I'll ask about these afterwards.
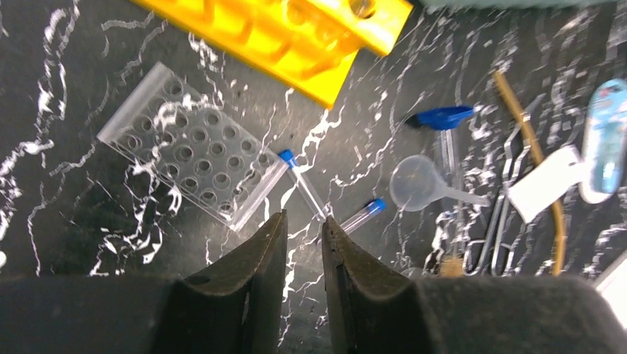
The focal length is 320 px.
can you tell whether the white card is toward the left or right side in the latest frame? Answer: right
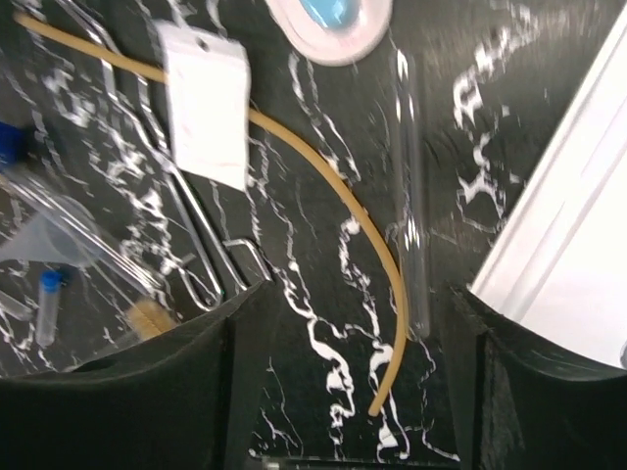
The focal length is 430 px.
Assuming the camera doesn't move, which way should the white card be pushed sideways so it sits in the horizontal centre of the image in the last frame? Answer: right
